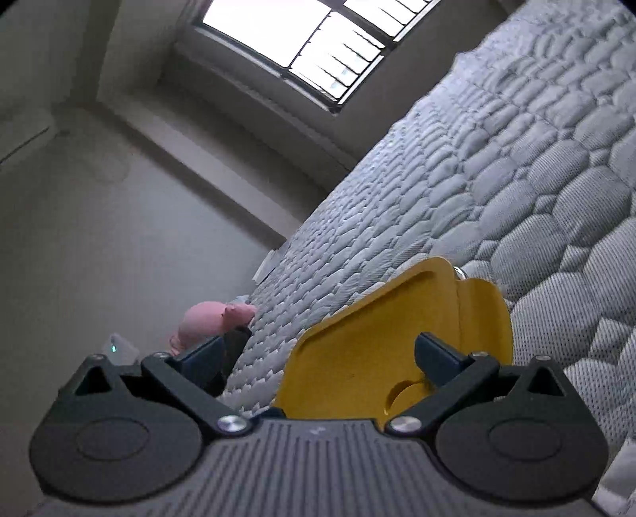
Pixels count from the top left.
Tell me the distance between the camera and the pink pig toy. Use inches. Round it. Leave out the unit.
41
Point x=116, y=228 vs point x=249, y=343, which is nearer the lens?
point x=249, y=343
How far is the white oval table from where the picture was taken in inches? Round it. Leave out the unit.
Not in view.
Can you see the tray?
Yes.
mattress visible?
Yes.
